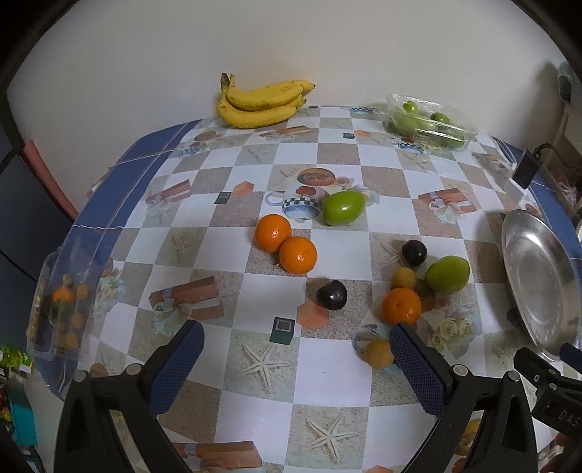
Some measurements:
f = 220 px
Weighing the spot at pixel (313, 163) against the spot at pixel (155, 146) for camera distance, the nearer is the spot at pixel (313, 163).
In camera coordinates, the spot at pixel (355, 255) has a depth of 9.0in.
As the crow flies, the spot at pixel (192, 144) to the spot at pixel (174, 285) is 13.0in.
The scene depth at the spot at pixel (174, 285) is 9.0in.
The distance between the lens and the spot at pixel (291, 185) is 11.4in.
The direct distance between the spot at pixel (355, 136) and the spot at pixel (313, 163) works out to 4.5in.
The distance separating the spot at pixel (355, 255) and the spot at pixel (291, 185) is roughly 5.2in.
The spot at pixel (192, 144) is at a depth of 15.7in.
